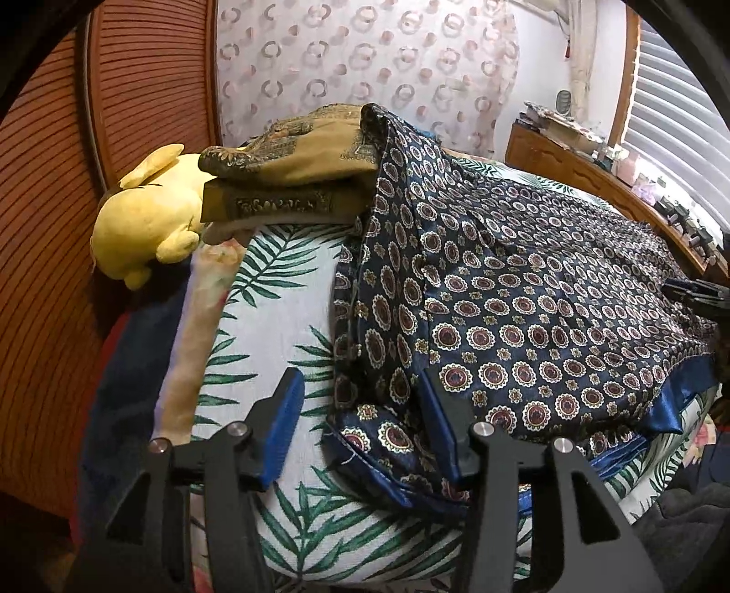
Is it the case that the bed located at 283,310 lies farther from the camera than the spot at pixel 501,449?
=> yes
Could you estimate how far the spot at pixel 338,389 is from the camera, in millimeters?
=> Its depth is about 113 mm.
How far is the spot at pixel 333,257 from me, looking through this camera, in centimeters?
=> Estimated at 19.1 cm.
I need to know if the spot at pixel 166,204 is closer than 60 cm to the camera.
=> yes
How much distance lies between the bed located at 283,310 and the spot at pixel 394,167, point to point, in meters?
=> Around 0.122 m.
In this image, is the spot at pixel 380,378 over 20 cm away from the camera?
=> no
